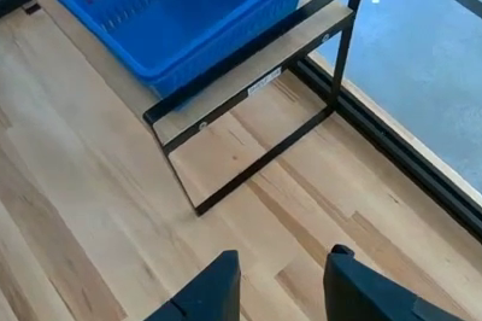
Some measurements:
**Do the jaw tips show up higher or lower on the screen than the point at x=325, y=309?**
The jaw tips are higher in the camera image.

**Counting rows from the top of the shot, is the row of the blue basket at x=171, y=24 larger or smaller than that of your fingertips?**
The row number is smaller for the blue basket at x=171, y=24.

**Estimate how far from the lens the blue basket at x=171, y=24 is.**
The blue basket lies at roughly 32.1cm from the camera.

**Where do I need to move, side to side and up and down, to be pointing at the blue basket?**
In the wrist camera view, aligning the jaws with the blue basket takes a move of 7.6cm left and 7.7cm up.

